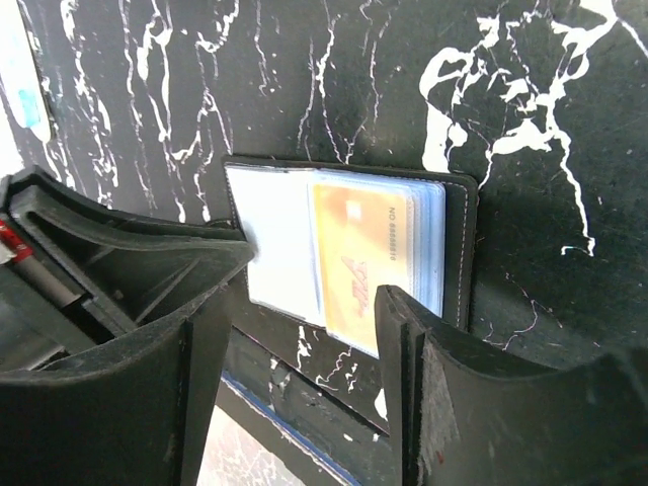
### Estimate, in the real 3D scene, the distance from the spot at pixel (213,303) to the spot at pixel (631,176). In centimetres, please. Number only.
13.7

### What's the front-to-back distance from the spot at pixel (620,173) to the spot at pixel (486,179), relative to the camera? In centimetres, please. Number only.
2.7

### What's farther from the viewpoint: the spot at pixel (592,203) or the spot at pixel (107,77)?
spot at pixel (107,77)

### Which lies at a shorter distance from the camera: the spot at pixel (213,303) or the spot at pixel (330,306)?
spot at pixel (213,303)

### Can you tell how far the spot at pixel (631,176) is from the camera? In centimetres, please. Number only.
12.3

